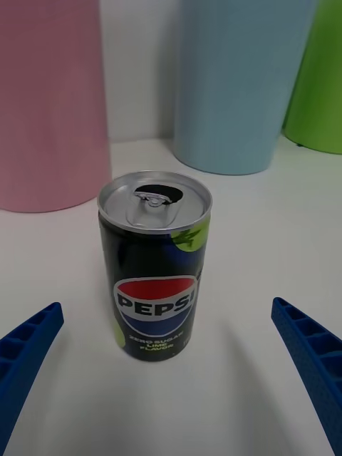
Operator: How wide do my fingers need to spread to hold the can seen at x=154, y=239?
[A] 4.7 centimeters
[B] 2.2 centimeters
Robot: [A] 4.7 centimeters
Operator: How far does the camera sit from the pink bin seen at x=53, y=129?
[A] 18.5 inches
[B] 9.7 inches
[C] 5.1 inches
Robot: [B] 9.7 inches
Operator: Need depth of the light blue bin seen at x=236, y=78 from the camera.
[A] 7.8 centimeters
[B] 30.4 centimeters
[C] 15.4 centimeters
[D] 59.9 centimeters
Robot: [B] 30.4 centimeters
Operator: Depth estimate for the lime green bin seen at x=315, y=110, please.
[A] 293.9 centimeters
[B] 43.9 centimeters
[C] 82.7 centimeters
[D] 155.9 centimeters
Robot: [B] 43.9 centimeters
